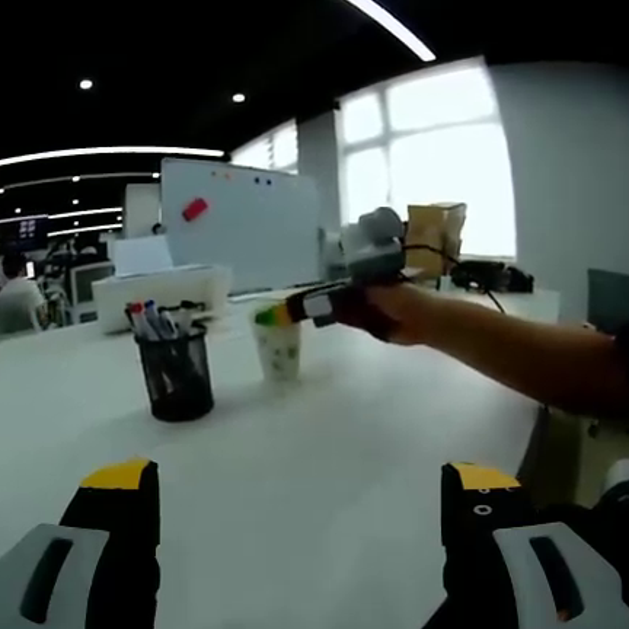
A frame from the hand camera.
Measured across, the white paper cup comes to 5.4cm.
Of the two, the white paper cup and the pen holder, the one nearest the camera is the pen holder.
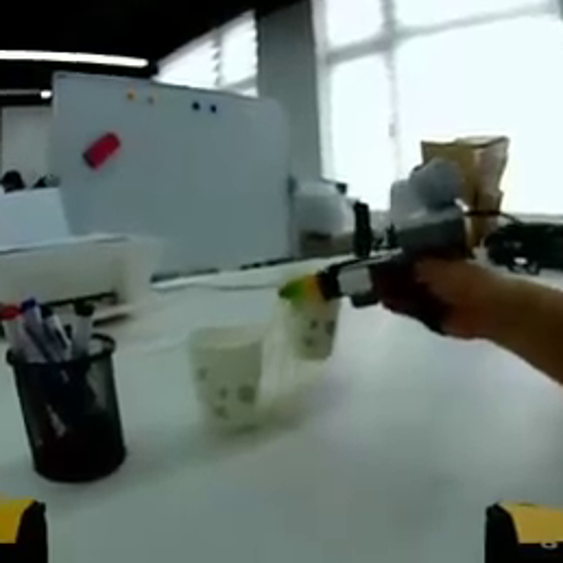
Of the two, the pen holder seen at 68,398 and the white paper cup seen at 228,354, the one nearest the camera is the pen holder.
